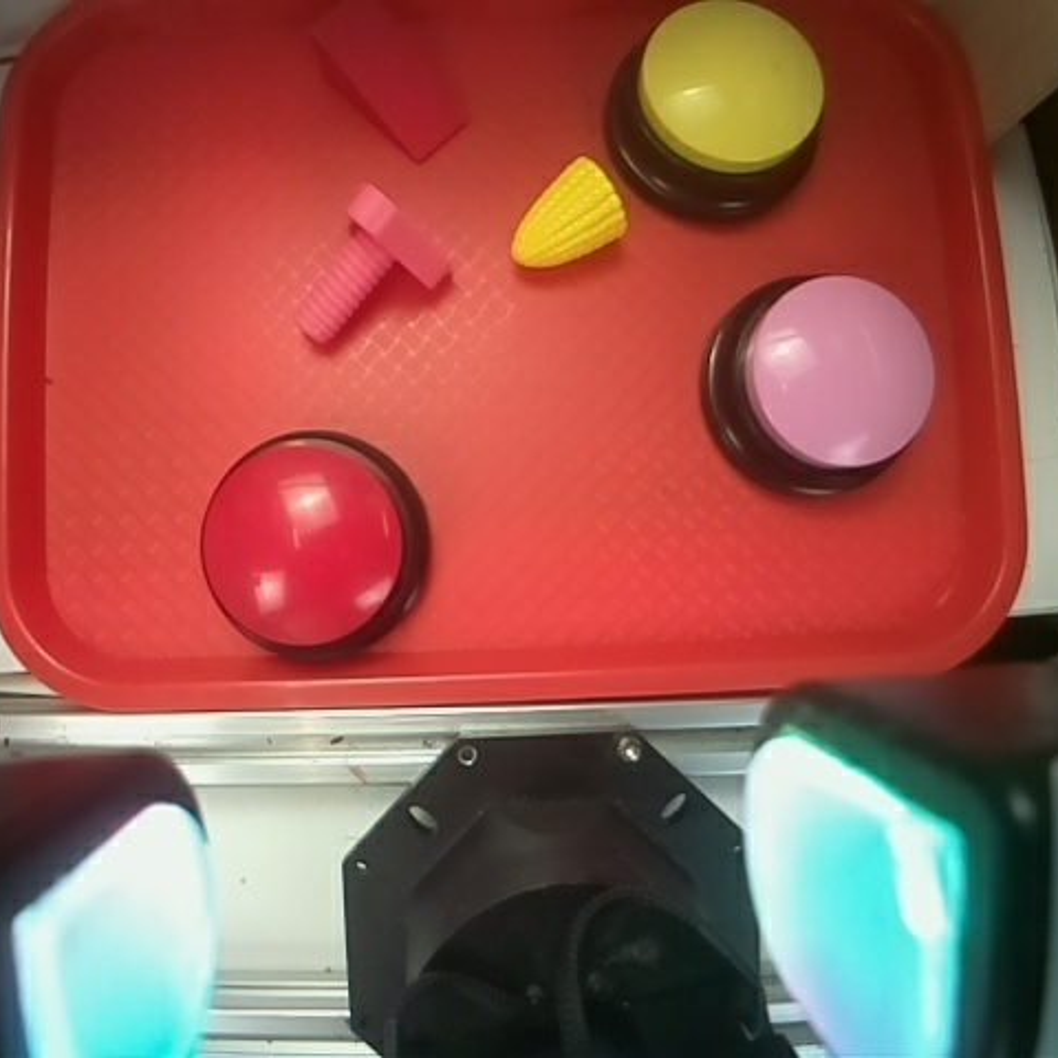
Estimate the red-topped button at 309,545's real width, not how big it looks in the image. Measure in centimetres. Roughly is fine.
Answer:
8
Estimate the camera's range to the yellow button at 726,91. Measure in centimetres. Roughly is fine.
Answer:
26
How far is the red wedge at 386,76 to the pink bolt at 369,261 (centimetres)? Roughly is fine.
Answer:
9
